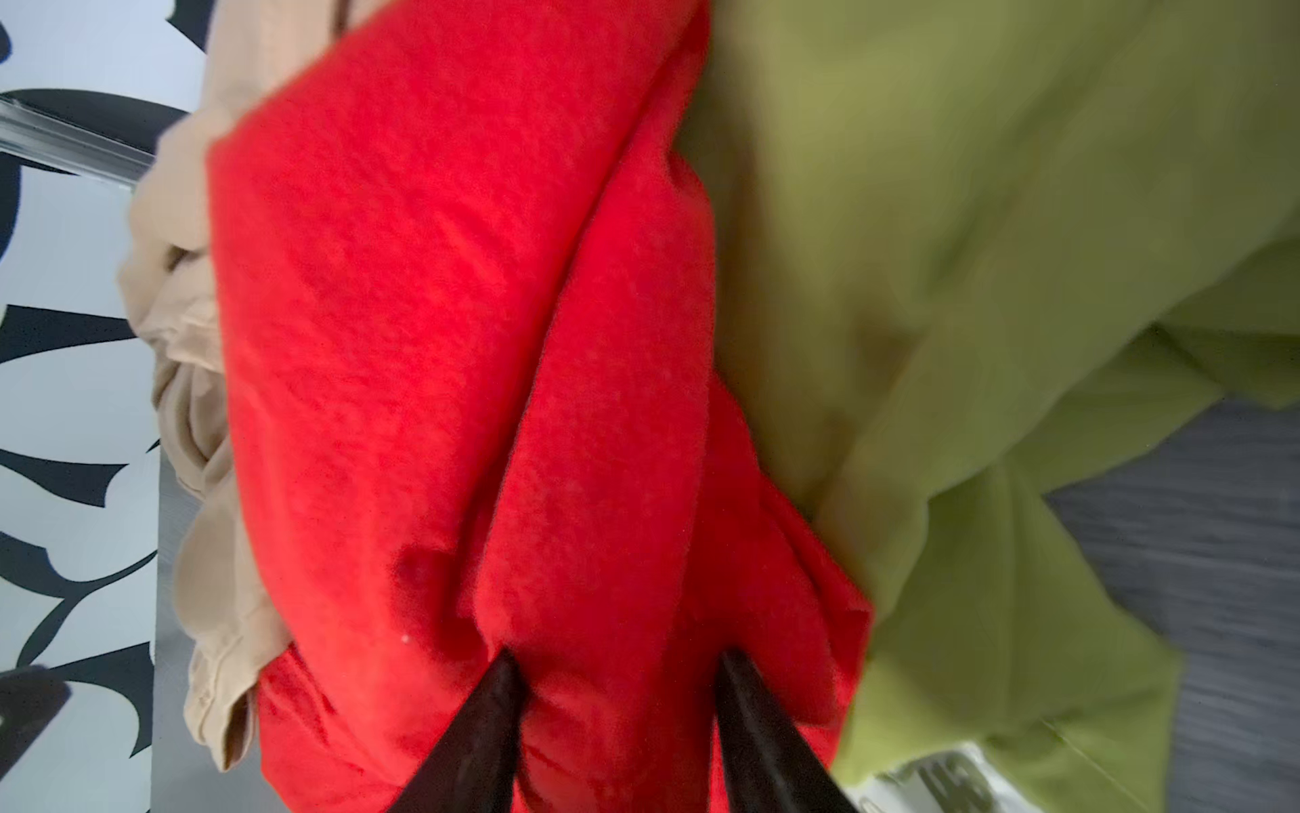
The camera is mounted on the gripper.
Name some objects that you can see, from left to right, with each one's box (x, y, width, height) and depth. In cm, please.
1. beige cloth: [119, 0, 267, 771], 17.8 cm
2. olive green cloth: [679, 0, 621, 813], 6.6 cm

